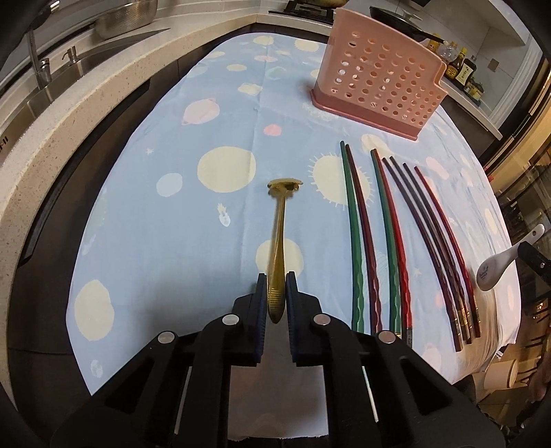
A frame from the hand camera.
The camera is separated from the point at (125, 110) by 195 mm.
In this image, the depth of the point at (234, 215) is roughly 157 mm.
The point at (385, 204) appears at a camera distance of 187 mm.
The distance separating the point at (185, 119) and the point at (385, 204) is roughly 231 mm.
